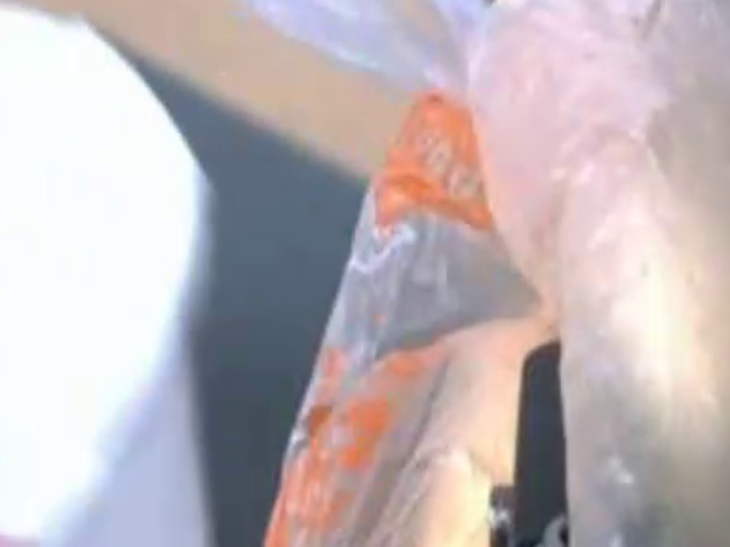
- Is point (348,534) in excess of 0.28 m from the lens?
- Nope.
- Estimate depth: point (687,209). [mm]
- Roughly 107 mm.
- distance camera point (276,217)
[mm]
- It's about 394 mm away.
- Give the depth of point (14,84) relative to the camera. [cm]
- Approximately 29.6 cm.
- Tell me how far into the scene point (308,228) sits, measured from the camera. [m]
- Roughly 0.384 m from the viewpoint.
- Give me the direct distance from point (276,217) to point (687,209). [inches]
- They're about 11.6 in apart.
